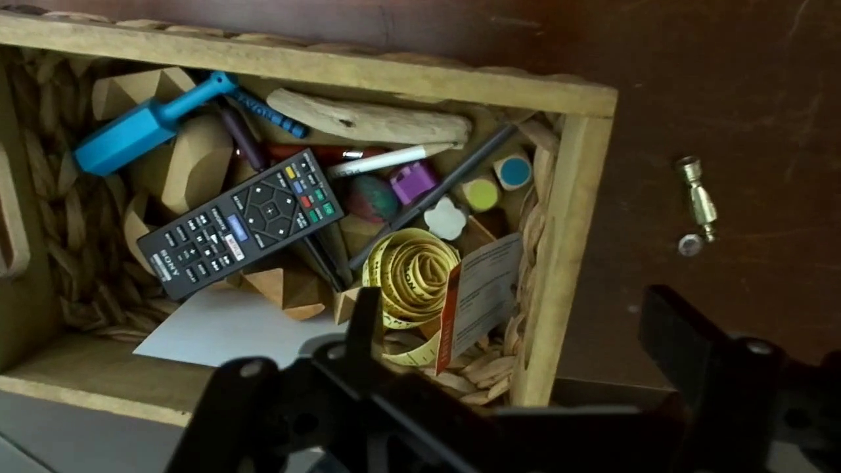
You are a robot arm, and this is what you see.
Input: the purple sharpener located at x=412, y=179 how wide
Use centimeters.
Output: roughly 3 cm
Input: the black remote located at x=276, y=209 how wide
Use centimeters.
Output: roughly 4 cm
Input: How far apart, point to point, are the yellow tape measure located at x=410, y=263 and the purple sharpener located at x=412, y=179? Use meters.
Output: roughly 0.05 m
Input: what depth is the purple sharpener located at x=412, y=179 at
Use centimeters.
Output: roughly 29 cm
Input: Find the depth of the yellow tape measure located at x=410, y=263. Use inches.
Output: roughly 12 in
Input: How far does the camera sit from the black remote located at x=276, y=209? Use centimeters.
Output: roughly 29 cm
